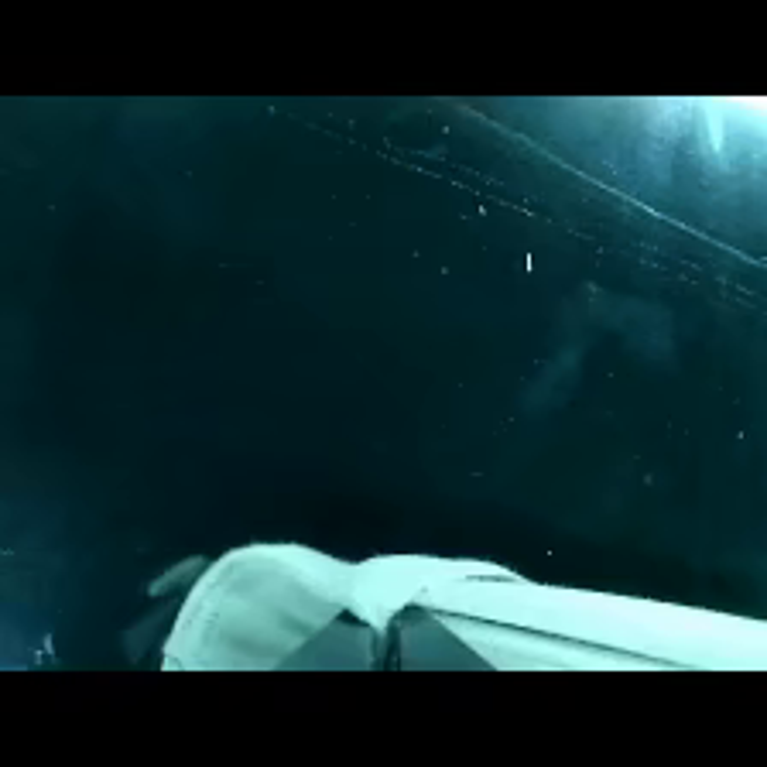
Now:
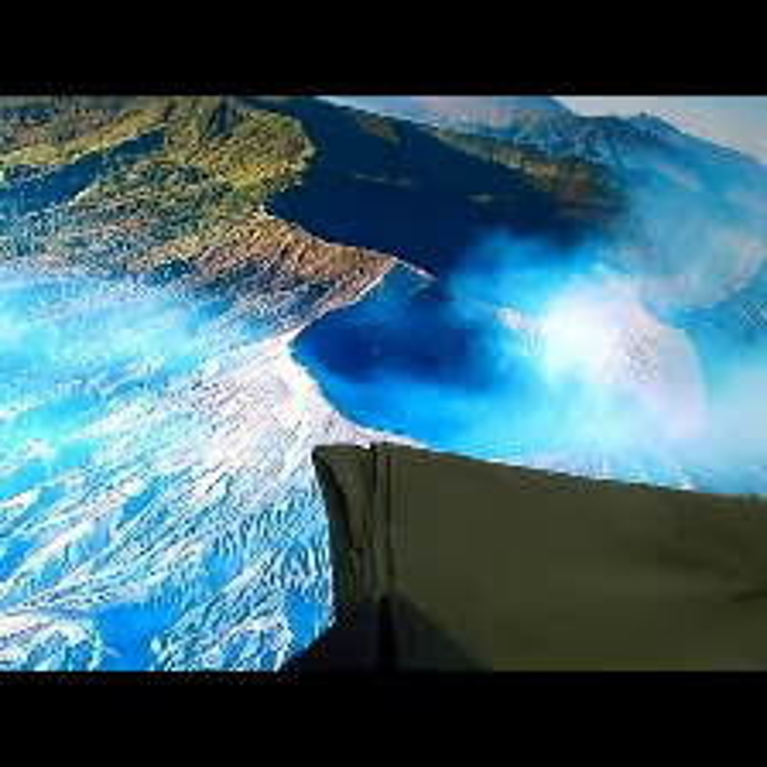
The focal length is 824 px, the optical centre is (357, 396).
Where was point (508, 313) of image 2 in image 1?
out of view
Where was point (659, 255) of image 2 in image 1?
out of view
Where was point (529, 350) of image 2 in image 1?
out of view
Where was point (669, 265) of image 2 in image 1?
out of view
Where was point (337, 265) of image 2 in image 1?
out of view
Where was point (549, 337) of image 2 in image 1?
out of view
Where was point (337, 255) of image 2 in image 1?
out of view
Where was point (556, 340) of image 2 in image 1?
out of view
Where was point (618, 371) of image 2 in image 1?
out of view
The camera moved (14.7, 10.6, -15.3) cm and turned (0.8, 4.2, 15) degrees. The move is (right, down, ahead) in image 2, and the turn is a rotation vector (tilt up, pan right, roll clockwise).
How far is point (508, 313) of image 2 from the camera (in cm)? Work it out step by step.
Match in image 1: out of view, so can't triangulate
Depth by eye ≈ 41.7 cm
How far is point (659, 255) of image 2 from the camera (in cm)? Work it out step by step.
Match in image 1: out of view, so can't triangulate
Depth by eye ≈ 47.5 cm
